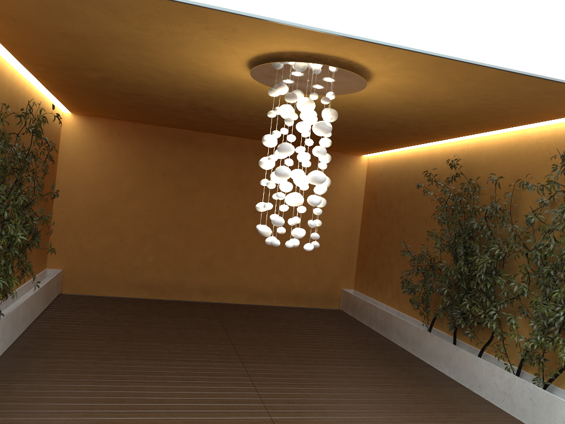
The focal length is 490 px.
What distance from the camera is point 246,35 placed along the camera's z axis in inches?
136

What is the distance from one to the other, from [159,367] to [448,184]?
4.45m

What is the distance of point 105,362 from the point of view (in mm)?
5116

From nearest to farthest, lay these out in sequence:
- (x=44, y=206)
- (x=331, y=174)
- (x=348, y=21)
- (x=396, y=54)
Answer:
(x=348, y=21), (x=396, y=54), (x=44, y=206), (x=331, y=174)

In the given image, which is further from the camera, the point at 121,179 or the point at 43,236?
the point at 121,179

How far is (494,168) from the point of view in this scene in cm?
592

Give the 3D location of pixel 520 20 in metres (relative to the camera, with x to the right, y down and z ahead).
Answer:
(1.74, -1.41, 3.59)

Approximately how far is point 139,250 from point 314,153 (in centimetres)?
540

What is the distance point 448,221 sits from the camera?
20.3ft

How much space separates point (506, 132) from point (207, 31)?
3933 mm

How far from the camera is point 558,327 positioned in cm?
443

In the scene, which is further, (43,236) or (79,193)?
(79,193)

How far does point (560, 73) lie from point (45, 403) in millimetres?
4820

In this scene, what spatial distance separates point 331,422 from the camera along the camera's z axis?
168 inches

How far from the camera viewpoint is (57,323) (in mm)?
6358

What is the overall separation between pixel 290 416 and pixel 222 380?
3.17ft

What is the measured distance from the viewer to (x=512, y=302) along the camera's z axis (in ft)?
16.7

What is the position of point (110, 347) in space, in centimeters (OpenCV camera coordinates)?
(-197, 156, 562)

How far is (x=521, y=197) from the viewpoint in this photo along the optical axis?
17.8 feet

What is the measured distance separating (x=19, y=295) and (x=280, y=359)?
11.6 ft

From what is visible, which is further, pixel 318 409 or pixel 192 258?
pixel 192 258

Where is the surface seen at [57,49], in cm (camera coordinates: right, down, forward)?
(-200, -145, 435)

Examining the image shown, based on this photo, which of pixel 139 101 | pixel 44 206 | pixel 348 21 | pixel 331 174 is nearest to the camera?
pixel 348 21
